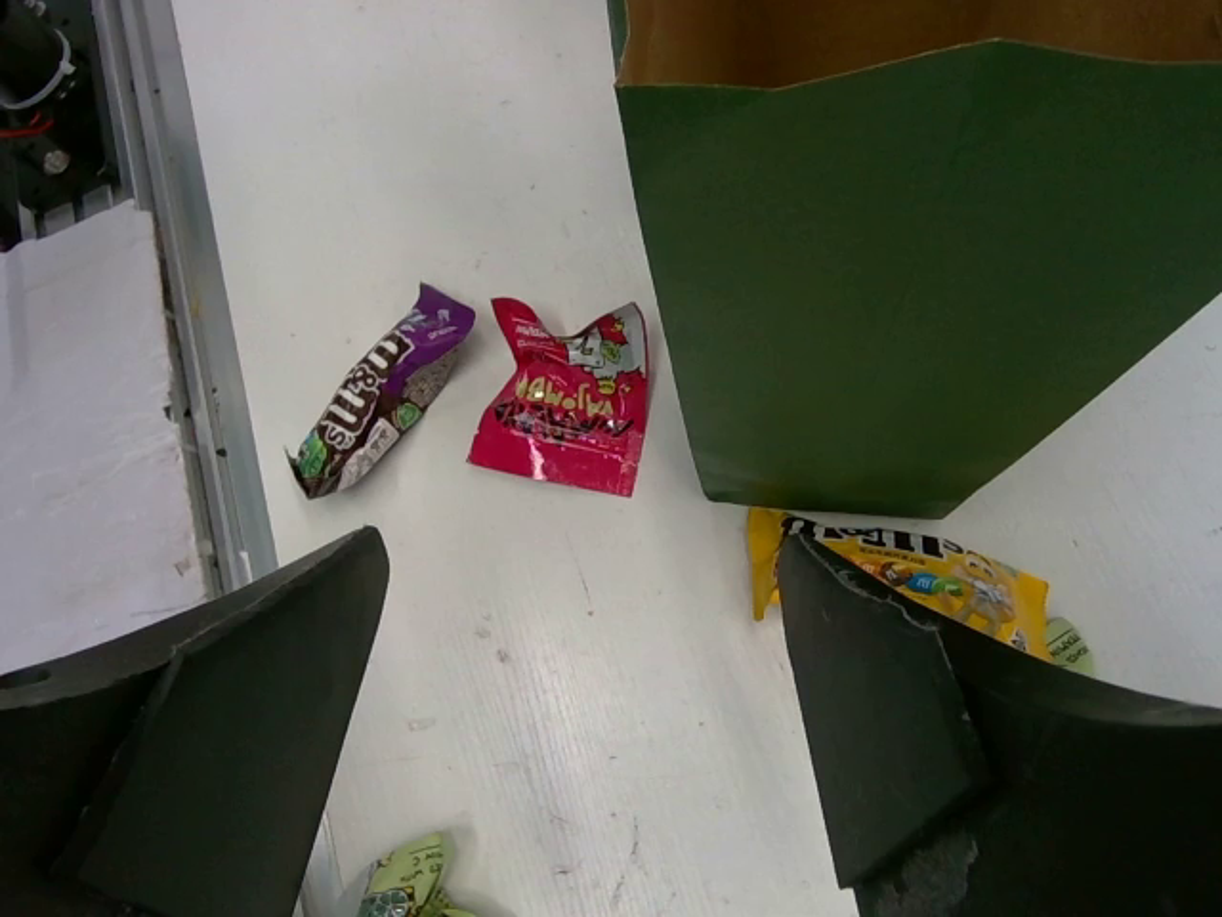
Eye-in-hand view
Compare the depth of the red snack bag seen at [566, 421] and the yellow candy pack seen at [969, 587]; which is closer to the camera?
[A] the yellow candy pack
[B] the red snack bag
A
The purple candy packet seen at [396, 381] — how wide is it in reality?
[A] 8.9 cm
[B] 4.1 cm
B
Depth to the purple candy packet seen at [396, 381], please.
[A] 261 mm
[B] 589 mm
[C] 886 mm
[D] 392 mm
D
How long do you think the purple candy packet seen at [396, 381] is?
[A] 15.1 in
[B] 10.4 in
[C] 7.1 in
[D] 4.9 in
D
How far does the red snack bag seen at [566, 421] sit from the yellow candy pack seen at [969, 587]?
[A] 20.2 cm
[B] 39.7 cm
A
